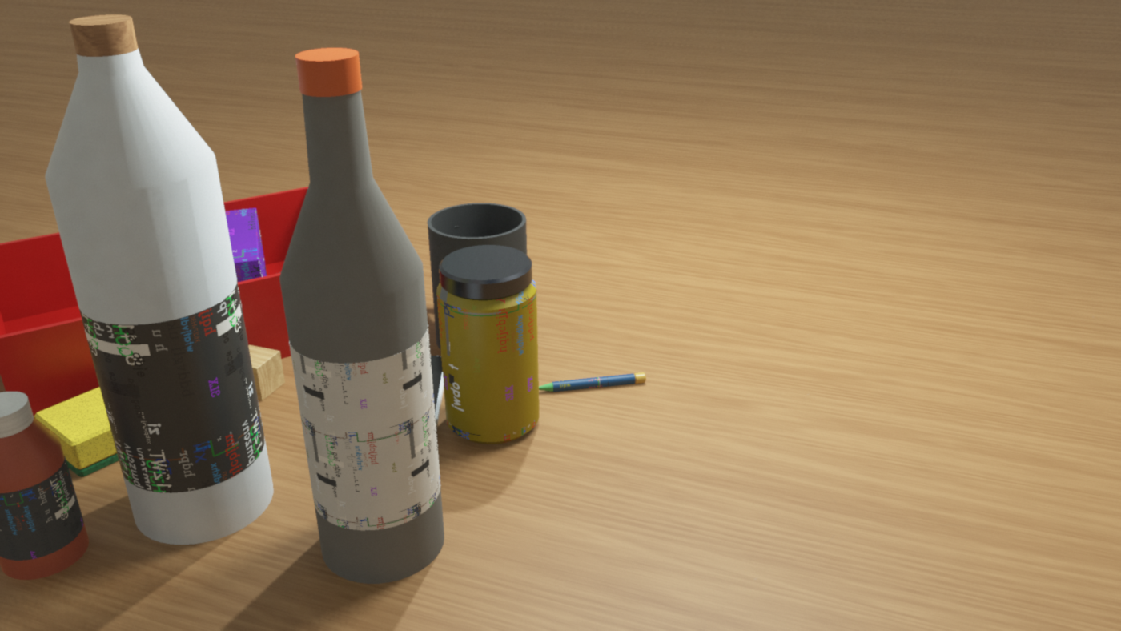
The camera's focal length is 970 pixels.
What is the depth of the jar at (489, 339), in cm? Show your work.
True size ≈ 14.2 cm
Edge pixels: (484, 245), (495, 444)
Size in the image = √((495 - 484)² + (444 - 245)²) = 199 px
Distance from the camera = focal length · true size / size in the image = 970 · 14.2 / 199 = 69.2 cm
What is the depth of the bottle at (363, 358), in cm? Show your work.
True size ≈ 30.5 cm
Edge pixels: (317, 48), (397, 580)
Size in the image = √((397 - 317)² + (580 - 48)²) = 538 px
Distance from the camera = focal length · true size / size in the image = 970 · 30.5 / 538 = 55.0 cm
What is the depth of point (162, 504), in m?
0.591
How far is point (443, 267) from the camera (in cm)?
65.8
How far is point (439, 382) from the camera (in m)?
0.762
